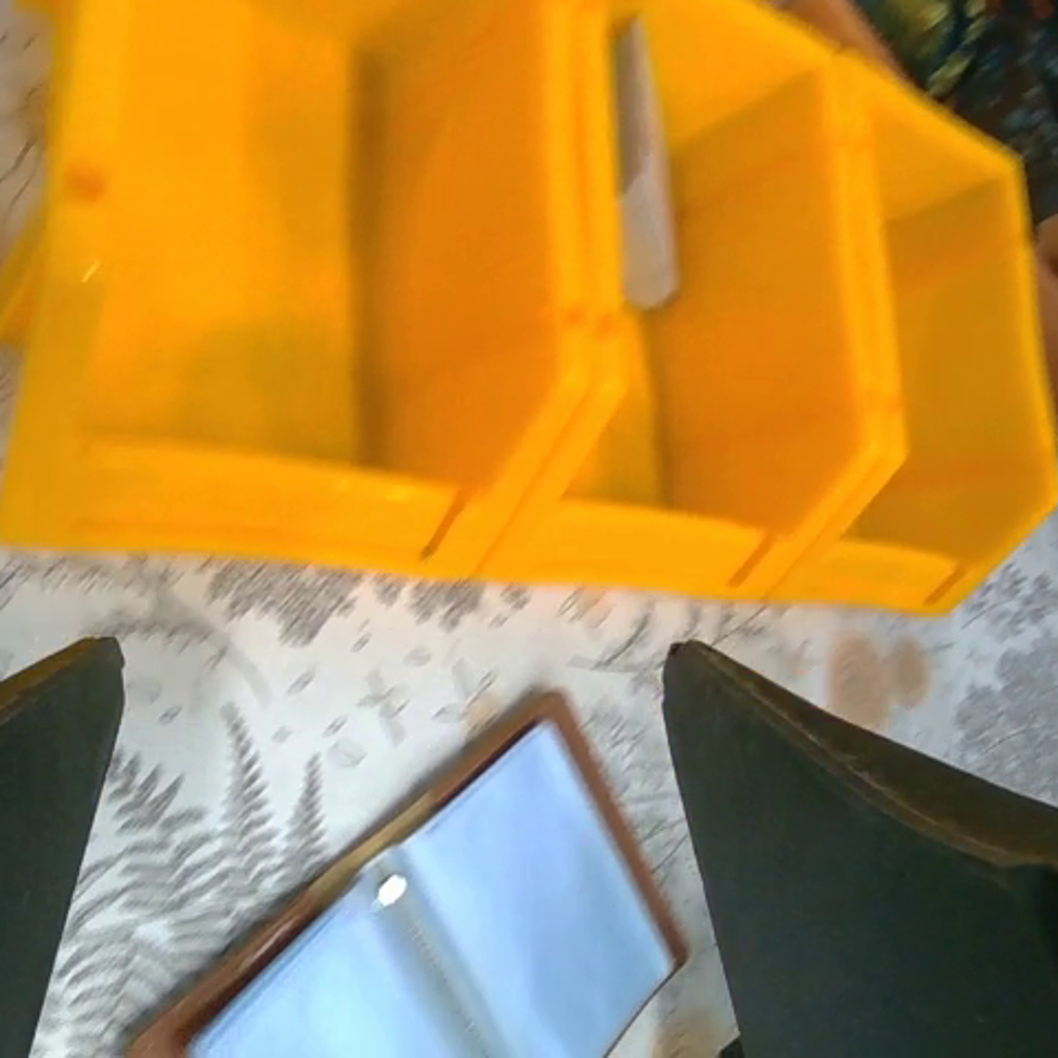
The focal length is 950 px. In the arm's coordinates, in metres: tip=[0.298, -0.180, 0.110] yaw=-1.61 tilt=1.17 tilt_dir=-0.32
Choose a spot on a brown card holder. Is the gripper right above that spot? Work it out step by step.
Brown card holder: at (212, 992)
Spot straight below the gripper: (168, 689)
Error right in the picture ~ 0.014 m
Error up in the picture ~ -0.072 m
Picture right, in the arm's axes = (cos(yaw), sin(yaw)) = (cos(-1.61), sin(-1.61)) = (-0.039, -0.999)
Picture up, in the arm's axes = (-sin(yaw), cos(yaw)) = (0.999, -0.039)
Move = error right * picture right + error up * picture up = 0.014 * (-0.039, -0.999) + (-0.072) * (0.999, -0.039) = (-0.072, -0.011) m
New position = tip + move = (0.298, -0.180) + (-0.072, -0.011) = (0.226, -0.191) m
Length of the move = sqrt((-0.072)**2 + (-0.011)**2) = 0.073 m
Lined up (within 0.02 m)? 0.073 >= 0.02, so no
